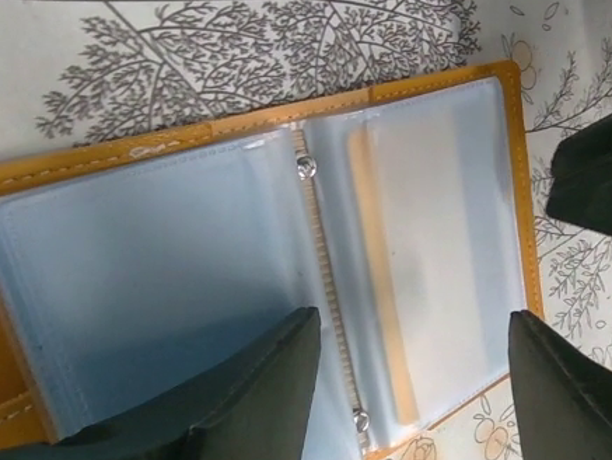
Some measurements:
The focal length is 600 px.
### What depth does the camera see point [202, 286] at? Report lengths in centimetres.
13.7 centimetres.

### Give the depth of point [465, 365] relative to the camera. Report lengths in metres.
0.183 metres.

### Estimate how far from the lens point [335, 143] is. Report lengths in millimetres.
151 millimetres.

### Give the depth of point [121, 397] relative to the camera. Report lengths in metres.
0.129 metres.

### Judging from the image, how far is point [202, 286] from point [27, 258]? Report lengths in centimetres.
3.3 centimetres.

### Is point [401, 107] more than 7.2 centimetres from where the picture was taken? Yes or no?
Yes.

